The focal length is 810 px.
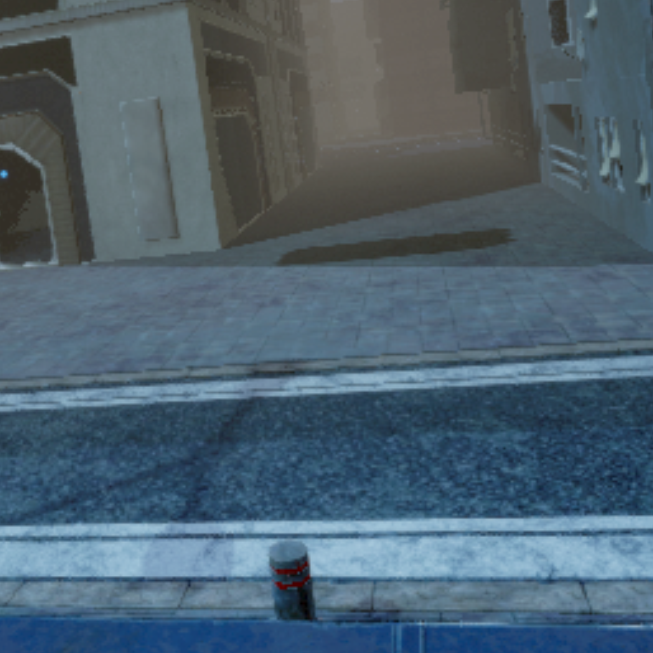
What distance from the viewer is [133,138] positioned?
61.9ft

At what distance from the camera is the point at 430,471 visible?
7302 millimetres

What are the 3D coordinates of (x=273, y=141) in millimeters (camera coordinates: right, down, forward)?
(-1943, -6617, 27968)

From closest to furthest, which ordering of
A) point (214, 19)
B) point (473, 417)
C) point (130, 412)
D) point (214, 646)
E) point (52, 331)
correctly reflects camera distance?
point (214, 646) → point (473, 417) → point (130, 412) → point (52, 331) → point (214, 19)

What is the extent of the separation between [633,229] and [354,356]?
7.09 meters

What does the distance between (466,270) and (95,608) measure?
9815 mm

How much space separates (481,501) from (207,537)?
209 cm

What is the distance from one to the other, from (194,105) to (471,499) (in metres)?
14.1

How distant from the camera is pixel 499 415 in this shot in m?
8.31

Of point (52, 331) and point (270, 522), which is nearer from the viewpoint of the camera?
point (270, 522)

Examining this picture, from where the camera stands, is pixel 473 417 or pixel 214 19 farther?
pixel 214 19

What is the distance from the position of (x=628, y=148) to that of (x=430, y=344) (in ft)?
20.7

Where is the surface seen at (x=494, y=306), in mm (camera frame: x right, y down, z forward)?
(2245, -398, 11912)

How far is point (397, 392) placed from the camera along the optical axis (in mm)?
9145

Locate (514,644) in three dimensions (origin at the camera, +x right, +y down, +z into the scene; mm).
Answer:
(351, 601, 1838)

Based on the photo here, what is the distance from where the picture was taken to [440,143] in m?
48.2

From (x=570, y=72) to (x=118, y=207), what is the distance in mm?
12809

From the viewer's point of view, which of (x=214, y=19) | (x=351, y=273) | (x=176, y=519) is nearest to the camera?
(x=176, y=519)

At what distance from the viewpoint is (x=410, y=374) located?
966 centimetres

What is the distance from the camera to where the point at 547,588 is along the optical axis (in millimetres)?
5605

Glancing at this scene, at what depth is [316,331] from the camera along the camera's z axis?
38.0 feet

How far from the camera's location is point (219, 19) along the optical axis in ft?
69.9

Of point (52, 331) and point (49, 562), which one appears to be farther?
point (52, 331)
